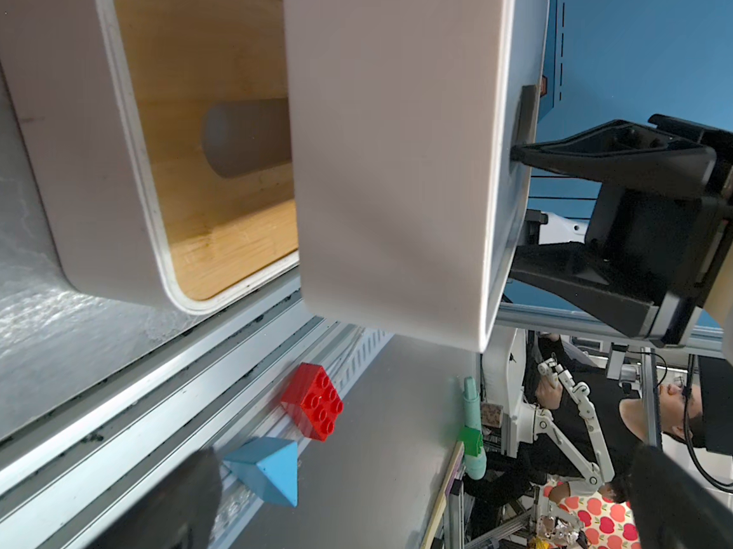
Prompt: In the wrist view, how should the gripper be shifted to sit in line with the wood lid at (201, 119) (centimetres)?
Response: left 8.7 centimeters, up 4.9 centimeters

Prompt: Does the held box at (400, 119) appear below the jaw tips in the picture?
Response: no

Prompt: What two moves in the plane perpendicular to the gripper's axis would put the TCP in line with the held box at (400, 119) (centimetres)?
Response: left 0.7 centimeters, up 6.2 centimeters

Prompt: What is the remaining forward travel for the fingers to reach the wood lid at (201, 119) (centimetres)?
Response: 10.3 centimeters

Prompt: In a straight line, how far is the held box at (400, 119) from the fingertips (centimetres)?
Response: 7.9 centimeters

